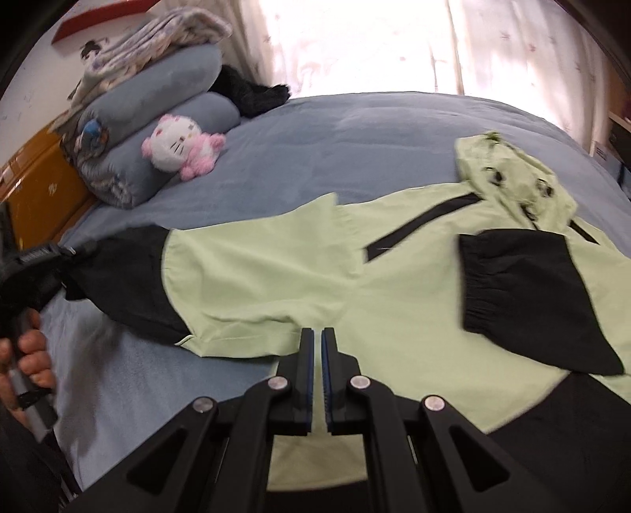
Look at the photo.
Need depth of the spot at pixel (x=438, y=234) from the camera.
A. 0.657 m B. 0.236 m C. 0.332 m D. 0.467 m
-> B. 0.236 m
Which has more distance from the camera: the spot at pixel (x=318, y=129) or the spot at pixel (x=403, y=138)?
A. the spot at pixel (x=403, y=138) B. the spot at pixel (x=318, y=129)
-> B. the spot at pixel (x=318, y=129)
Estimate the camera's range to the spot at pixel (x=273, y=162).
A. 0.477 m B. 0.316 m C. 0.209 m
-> A. 0.477 m
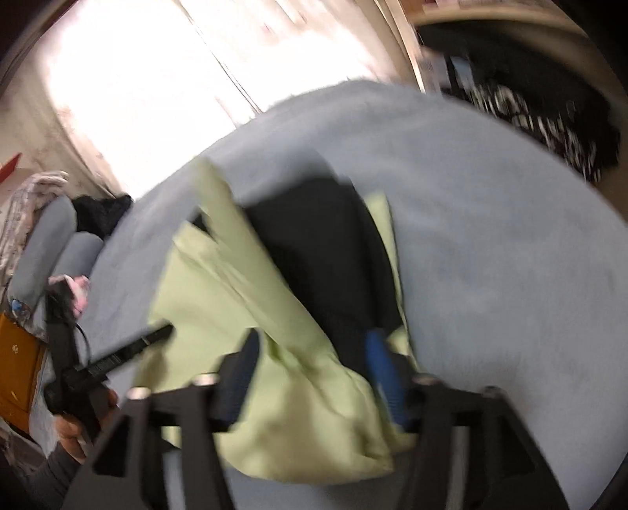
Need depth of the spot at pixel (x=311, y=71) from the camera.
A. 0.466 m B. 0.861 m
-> B. 0.861 m
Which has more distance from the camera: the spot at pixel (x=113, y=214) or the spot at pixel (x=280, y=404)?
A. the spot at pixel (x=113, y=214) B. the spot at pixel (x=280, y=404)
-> A. the spot at pixel (x=113, y=214)
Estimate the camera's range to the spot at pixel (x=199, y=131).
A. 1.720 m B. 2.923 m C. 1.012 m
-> C. 1.012 m
